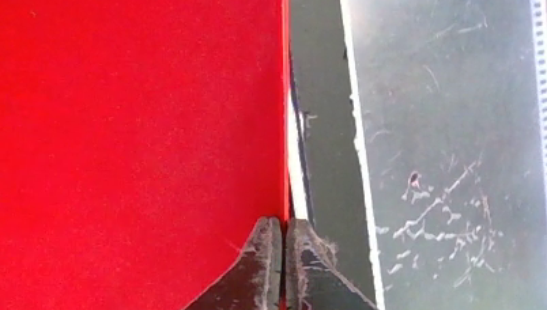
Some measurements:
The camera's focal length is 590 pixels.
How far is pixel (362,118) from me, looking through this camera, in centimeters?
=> 43.7
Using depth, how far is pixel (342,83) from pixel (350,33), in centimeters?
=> 3.9
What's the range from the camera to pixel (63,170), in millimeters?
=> 165
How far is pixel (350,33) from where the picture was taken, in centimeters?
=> 42.7
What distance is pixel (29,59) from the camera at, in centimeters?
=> 16.8
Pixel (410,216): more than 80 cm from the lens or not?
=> No
